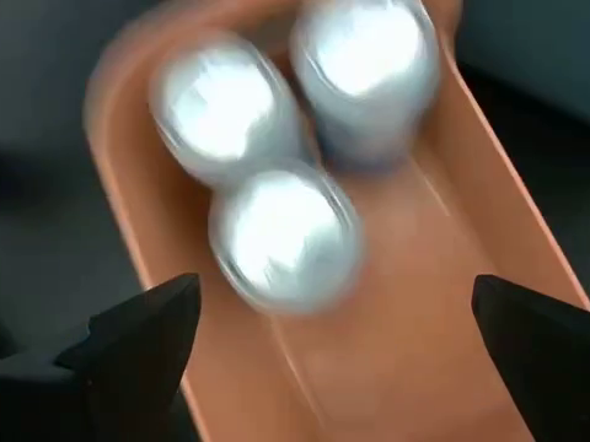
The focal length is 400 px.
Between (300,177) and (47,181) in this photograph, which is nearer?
(300,177)

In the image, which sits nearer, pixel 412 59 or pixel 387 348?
pixel 412 59

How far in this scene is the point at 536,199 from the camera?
10.80 inches

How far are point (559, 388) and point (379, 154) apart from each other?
182mm

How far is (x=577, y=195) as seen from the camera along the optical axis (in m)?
0.271

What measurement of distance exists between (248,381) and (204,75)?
157mm

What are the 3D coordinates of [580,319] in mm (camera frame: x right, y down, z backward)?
(55, 19, -75)

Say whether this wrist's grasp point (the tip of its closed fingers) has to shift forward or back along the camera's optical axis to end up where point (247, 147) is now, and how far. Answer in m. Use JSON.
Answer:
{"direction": "forward", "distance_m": 0.072}

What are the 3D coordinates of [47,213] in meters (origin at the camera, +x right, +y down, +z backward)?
(-0.199, -0.006, -0.321)

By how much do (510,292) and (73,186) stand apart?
328mm

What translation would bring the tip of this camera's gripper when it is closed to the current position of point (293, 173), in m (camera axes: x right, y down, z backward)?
(-0.012, -0.041, -0.066)

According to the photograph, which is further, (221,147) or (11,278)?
(11,278)

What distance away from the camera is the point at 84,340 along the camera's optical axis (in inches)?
2.66

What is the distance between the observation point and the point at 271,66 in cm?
18.4

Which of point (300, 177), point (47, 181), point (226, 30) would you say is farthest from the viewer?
point (47, 181)

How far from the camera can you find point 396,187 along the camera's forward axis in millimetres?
282

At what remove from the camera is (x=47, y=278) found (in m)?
0.312

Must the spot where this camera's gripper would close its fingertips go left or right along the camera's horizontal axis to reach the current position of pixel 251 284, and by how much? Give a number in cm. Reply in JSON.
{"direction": "left", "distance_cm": 2.9}

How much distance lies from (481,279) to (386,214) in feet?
0.587

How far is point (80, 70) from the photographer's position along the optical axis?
33.8 cm

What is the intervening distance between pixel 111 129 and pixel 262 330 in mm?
155

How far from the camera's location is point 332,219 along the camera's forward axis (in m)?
0.169

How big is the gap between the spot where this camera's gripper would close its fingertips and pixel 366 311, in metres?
0.174

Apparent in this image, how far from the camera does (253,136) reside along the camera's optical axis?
18.1 centimetres

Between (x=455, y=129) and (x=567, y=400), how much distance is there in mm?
188

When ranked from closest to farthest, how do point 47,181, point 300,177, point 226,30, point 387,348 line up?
point 300,177
point 226,30
point 387,348
point 47,181

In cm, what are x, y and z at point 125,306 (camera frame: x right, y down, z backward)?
(-3.5, 1.8, -8.3)
